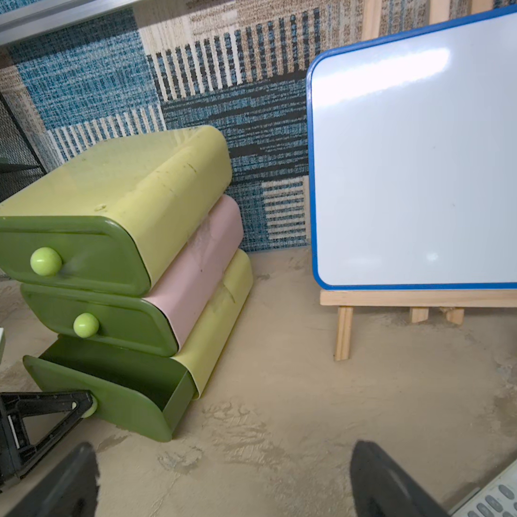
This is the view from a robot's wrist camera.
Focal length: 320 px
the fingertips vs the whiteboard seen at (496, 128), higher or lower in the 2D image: Lower.
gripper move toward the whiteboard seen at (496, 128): 22 cm right / 8 cm up / 23 cm forward.
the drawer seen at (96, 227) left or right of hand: Left.
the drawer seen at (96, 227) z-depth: 24 cm.
